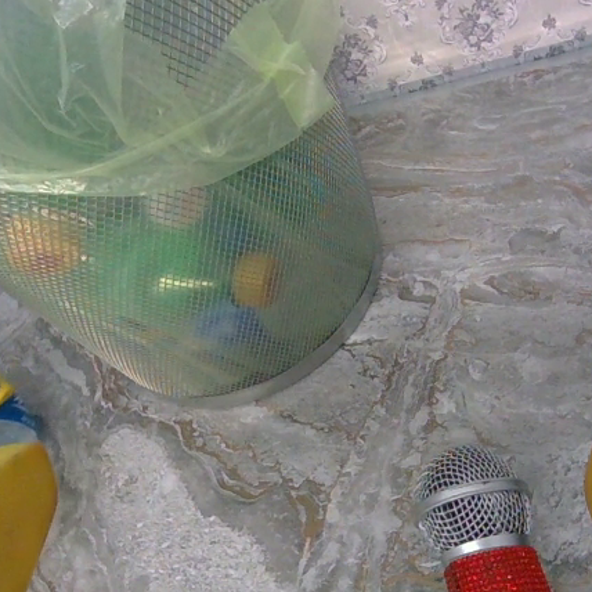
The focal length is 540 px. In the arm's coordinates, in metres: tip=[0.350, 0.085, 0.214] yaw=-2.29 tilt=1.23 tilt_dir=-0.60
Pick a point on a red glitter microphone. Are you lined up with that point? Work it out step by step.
Red glitter microphone: at (480, 540)
Going straight down, the gripper lands: below the picture
Gap right in the picture ~ 0.013 m
Gap up in the picture ~ 0.029 m
Picture right, in the arm's axes = (cos(yaw), sin(yaw)) = (cos(-2.29), sin(-2.29)) = (-0.659, -0.752)
Picture up, in the arm's axes = (-sin(yaw), cos(yaw)) = (0.752, -0.659)
Move = gap right * picture right + gap up * picture up = 0.013 * (-0.659, -0.752) + 0.029 * (0.752, -0.659) = (0.013, -0.029) m
Goal = tip + move = (0.350, 0.085) + (0.013, -0.029) = (0.363, 0.056) m
Length of the move = sqrt(0.013**2 + (-0.029)**2) = 0.032 m
Lined up (within 0.02 m)? 0.032 >= 0.02, so no
